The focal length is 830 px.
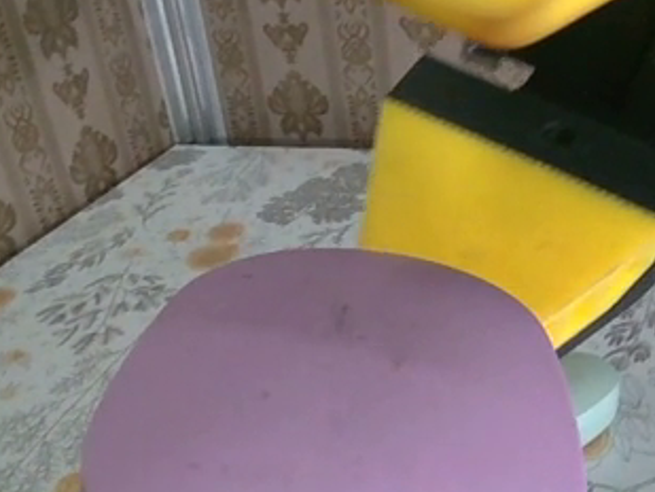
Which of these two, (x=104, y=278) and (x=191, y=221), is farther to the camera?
(x=191, y=221)

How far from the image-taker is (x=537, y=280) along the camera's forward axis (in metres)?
0.135

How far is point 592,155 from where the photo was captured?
0.500 ft

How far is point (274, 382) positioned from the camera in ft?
0.210

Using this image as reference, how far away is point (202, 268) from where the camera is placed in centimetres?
59.5

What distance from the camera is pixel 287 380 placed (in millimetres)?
64

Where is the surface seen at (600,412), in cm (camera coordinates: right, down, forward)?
(12.3, 7.5, 37.2)

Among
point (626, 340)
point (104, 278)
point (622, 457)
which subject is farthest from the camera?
point (104, 278)

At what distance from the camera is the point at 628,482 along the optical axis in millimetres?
357

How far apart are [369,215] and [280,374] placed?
79 millimetres

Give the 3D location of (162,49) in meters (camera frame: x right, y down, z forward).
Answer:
(-0.167, -0.198, 0.833)

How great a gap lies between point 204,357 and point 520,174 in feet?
0.311

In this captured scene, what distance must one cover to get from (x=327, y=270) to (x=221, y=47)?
797mm

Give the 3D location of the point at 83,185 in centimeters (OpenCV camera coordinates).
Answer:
(-22.3, -5.5, 75.4)

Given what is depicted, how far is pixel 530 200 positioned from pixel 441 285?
0.233 ft

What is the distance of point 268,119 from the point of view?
86.1 centimetres

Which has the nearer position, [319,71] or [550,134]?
[550,134]

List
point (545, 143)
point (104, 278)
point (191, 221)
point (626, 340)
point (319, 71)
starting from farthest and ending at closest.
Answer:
point (319, 71) → point (191, 221) → point (104, 278) → point (626, 340) → point (545, 143)

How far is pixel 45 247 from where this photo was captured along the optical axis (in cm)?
67.0

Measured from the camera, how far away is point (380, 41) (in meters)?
0.769

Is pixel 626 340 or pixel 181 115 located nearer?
pixel 626 340

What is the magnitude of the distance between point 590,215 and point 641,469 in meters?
0.259

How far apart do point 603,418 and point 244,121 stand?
581 millimetres
